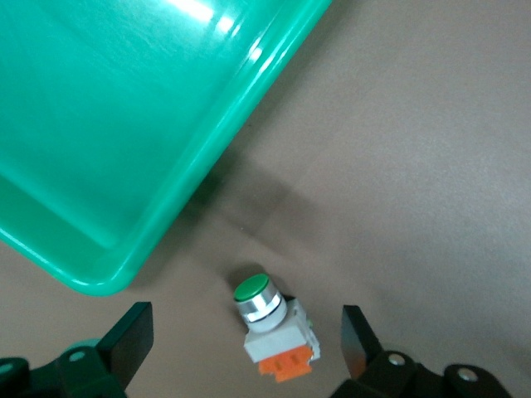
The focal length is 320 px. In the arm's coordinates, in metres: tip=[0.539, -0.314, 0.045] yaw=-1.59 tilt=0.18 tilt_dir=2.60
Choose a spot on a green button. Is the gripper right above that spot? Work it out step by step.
Green button: at (251, 286)
Spot straight below the gripper: (254, 296)
Error right in the picture ~ -0.003 m
Error up in the picture ~ 0.003 m
Picture right, in the arm's axes = (cos(yaw), sin(yaw)) = (cos(-1.59), sin(-1.59)) = (-0.019, -1.000)
Picture up, in the arm's axes = (-sin(yaw), cos(yaw)) = (1.000, -0.019)
Move = error right * picture right + error up * picture up = -0.003 * (-0.019, -1.000) + 0.003 * (1.000, -0.019) = (0.003, 0.003) m
Goal = tip + move = (0.539, -0.314) + (0.003, 0.003) = (0.542, -0.311) m
Length of the move = sqrt(0.003**2 + 0.003**2) = 0.004 m
Lined up (within 0.02 m)? 0.004 < 0.02, so yes
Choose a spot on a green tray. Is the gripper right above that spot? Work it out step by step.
Green tray: at (126, 94)
Spot straight below the gripper: (254, 296)
Error right in the picture ~ -0.074 m
Error up in the picture ~ 0.118 m
Picture right, in the arm's axes = (cos(yaw), sin(yaw)) = (cos(-1.59), sin(-1.59)) = (-0.019, -1.000)
Picture up, in the arm's axes = (-sin(yaw), cos(yaw)) = (1.000, -0.019)
Move = error right * picture right + error up * picture up = -0.074 * (-0.019, -1.000) + 0.118 * (1.000, -0.019) = (0.119, 0.072) m
Goal = tip + move = (0.539, -0.314) + (0.119, 0.072) = (0.658, -0.242) m
Length of the move = sqrt(0.119**2 + 0.072**2) = 0.139 m
Lined up (within 0.02 m)? 0.139 >= 0.02, so no
